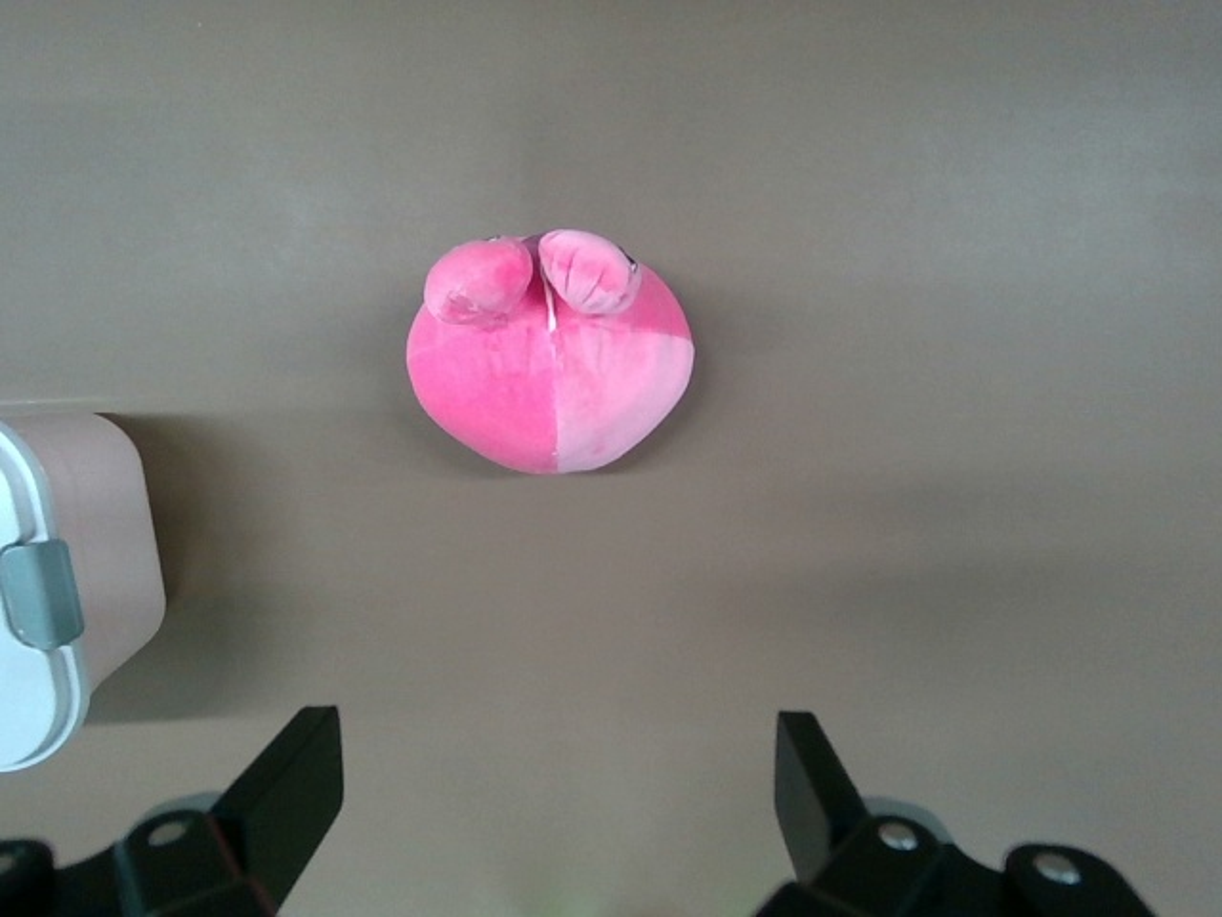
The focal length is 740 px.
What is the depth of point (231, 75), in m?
0.525
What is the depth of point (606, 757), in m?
0.626
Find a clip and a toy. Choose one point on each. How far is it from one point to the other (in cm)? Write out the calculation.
Clip: at (39, 593), depth ≈ 42.8 cm
Toy: at (554, 373), depth ≈ 42.0 cm
Gap in the image plane ≈ 32.9 cm
Depth gap = 42.8 − 42.0 = 0.8 cm
Total distance = √(gap in the image plane² + depth gap²) = √(32.9² + 0.8²) = 32.9 cm
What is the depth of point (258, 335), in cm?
56.0
